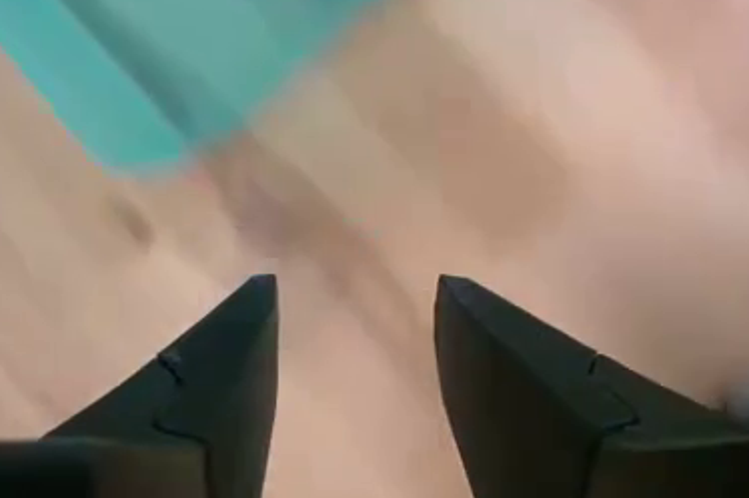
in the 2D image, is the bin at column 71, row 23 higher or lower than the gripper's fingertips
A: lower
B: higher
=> B
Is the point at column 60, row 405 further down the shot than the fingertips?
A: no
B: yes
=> B
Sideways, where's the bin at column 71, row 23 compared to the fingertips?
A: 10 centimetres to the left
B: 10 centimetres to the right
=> A
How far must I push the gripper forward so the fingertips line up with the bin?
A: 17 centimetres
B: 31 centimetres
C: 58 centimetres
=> A
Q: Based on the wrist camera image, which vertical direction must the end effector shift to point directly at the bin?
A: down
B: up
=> B
